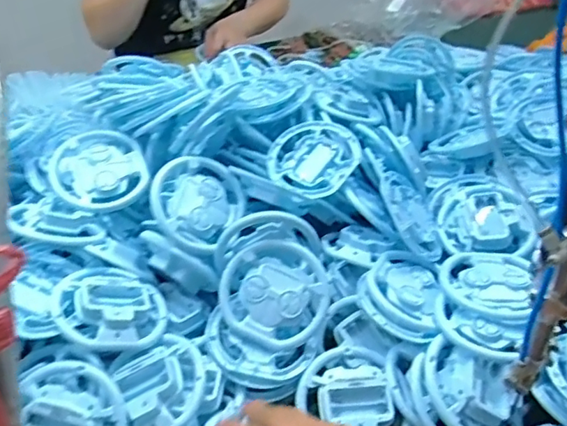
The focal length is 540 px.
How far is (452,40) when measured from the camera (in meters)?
1.40

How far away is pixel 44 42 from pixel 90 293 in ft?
3.78

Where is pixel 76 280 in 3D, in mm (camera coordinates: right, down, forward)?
(-196, 64, 511)

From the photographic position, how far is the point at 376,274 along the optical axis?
0.54 m

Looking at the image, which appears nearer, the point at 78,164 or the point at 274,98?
the point at 78,164

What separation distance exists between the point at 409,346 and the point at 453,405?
0.07 meters

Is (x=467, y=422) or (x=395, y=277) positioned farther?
(x=395, y=277)

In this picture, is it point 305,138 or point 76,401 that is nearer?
point 76,401

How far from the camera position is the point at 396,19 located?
4.042ft

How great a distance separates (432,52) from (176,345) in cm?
55.2

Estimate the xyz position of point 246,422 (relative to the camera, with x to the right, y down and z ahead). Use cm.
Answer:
(-3.0, 17.0, 44.1)

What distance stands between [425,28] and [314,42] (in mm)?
262

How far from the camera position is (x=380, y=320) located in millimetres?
508

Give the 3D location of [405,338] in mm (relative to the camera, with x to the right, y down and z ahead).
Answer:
(113, 116, 502)

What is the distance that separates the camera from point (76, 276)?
52.2cm

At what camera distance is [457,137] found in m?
0.73

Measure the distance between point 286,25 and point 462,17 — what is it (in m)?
0.43

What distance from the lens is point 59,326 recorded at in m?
0.47

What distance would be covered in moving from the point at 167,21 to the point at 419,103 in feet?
2.32

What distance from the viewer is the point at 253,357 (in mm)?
510

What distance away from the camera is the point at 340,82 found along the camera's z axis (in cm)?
76.0

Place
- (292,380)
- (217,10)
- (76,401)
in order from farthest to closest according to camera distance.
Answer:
1. (217,10)
2. (292,380)
3. (76,401)

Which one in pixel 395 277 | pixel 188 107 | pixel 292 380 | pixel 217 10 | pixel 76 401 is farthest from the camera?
pixel 217 10
